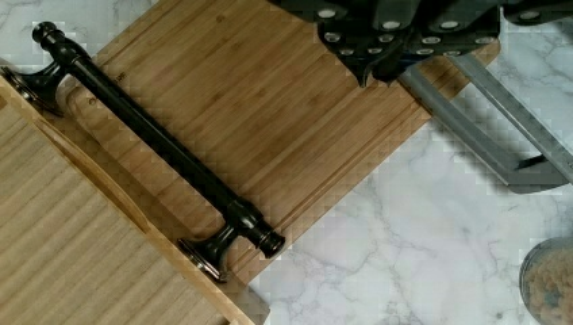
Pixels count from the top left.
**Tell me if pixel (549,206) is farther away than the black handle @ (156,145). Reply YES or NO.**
YES.

